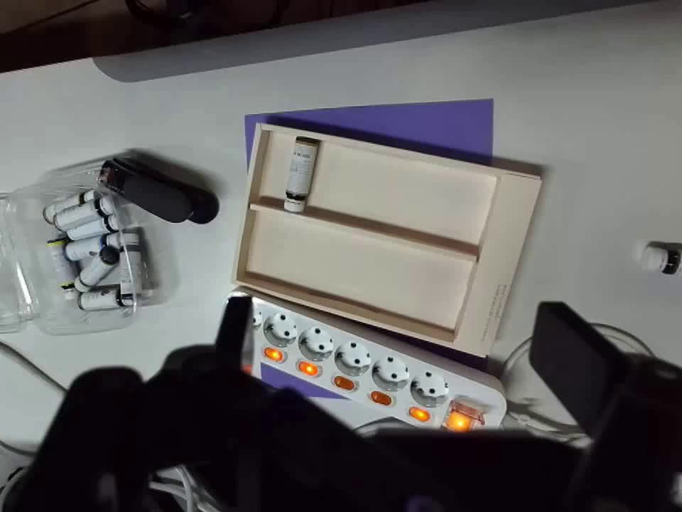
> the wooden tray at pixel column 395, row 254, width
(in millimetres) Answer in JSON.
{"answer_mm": 185}
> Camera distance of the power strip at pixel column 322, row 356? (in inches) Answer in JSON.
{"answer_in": 22.4}
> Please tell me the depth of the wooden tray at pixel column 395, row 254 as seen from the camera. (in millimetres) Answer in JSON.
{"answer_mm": 557}
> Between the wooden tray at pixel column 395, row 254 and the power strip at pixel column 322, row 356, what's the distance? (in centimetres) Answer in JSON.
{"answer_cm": 13.6}
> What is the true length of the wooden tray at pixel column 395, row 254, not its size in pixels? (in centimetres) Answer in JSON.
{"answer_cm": 28.9}
